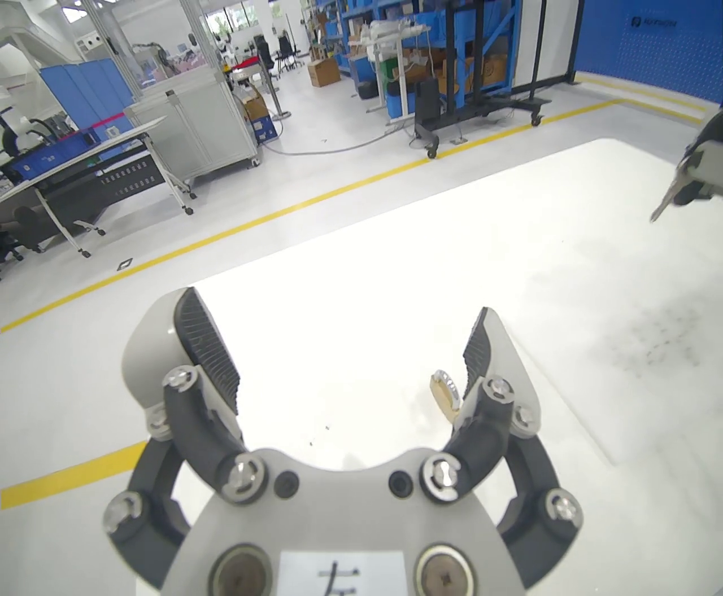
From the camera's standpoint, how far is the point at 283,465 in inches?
2.45

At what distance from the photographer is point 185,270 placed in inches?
72.32

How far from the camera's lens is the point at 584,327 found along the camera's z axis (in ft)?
1.00

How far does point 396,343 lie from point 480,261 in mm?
188

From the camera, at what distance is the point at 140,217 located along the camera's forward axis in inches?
103.38

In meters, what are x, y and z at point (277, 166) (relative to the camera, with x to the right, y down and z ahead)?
(-0.749, -1.330, 2.700)

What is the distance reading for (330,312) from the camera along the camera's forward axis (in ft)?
1.31

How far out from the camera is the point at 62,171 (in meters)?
2.02

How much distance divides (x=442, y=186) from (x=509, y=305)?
1.74 metres

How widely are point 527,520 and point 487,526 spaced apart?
0.85 inches

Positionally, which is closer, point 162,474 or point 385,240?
point 162,474

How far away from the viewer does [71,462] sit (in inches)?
42.48

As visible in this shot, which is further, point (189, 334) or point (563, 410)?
point (563, 410)

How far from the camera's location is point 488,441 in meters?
0.07

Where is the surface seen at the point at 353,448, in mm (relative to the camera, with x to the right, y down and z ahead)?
(2, 157, 278)

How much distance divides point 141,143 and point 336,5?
14.516ft

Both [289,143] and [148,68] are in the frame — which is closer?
[148,68]

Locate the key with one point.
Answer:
(667, 200)
